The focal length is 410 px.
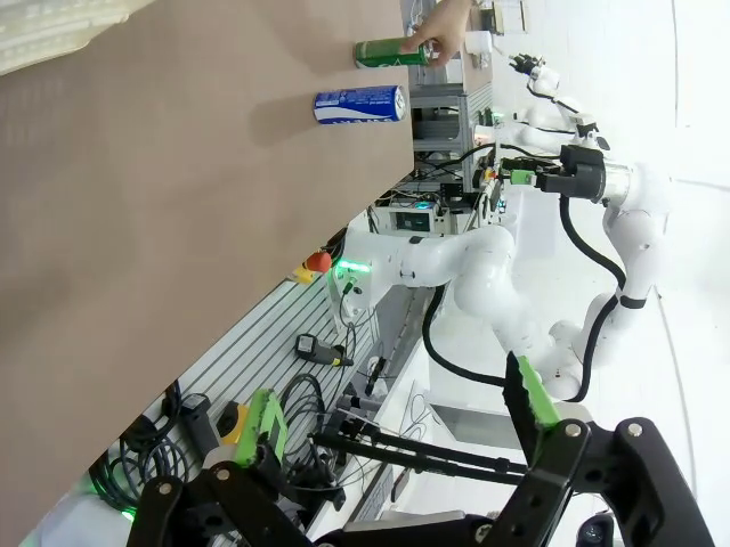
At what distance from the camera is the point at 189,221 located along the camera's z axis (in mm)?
401

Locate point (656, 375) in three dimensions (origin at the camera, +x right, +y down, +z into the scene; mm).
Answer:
(2604, 856, 2999)

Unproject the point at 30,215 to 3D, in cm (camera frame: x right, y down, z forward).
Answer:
(-25.8, -4.9, 24.0)

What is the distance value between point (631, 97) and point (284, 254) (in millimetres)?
4204

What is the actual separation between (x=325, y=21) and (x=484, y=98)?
7.584 ft

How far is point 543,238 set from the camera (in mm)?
2419

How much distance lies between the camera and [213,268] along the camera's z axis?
442 millimetres

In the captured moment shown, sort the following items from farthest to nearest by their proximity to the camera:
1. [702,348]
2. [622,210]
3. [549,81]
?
[702,348] > [549,81] > [622,210]

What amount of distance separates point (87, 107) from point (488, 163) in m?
2.658

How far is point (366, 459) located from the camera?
100.7 centimetres

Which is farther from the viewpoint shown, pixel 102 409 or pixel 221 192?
pixel 221 192

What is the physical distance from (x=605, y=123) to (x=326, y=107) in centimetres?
408.0

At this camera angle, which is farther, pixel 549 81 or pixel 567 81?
pixel 567 81

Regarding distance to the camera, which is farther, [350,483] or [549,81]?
[549,81]

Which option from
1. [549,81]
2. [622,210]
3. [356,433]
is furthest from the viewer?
[549,81]

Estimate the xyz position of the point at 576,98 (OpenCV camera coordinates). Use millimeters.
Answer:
(2119, -1828, 3513)

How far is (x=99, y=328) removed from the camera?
31.3 cm

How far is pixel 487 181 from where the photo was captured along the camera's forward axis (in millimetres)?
2680

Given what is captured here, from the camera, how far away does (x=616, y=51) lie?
303.4cm

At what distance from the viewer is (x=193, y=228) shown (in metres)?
0.408

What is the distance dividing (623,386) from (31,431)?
3.834 metres

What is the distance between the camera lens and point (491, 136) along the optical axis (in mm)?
2369

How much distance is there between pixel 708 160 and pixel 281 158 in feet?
14.990
